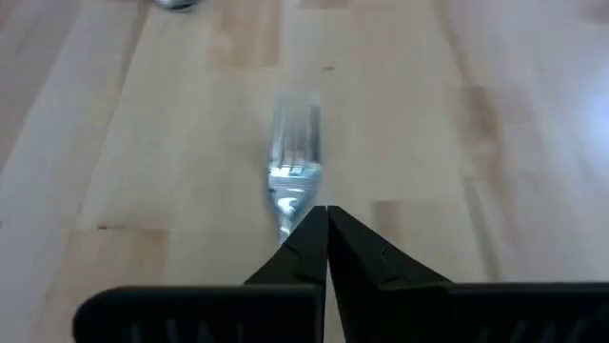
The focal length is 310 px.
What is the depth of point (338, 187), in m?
0.139
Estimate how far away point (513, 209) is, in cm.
13.2
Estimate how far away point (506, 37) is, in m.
0.178
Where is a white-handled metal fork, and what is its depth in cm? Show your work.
Location: (295, 163)
Endpoints: (268, 166), (321, 166)
Apparent size = 321 − 268 = 53 px
Real size ≈ 2.4 cm
Distance from the camera = focal length × real size ÷ apparent size = 310 × 2.4 ÷ 53 = 14.0 cm
